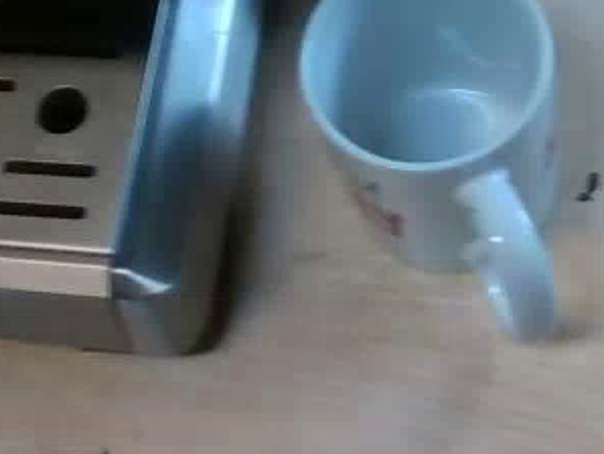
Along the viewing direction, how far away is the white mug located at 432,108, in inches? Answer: That's 18.8in.
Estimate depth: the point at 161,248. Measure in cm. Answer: It's 43.3cm away.
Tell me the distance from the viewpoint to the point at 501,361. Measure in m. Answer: Close to 0.448m.
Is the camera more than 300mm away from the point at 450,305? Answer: Yes.
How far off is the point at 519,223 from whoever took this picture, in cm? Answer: Its depth is about 37.9cm.
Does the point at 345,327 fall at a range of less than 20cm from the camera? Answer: No.
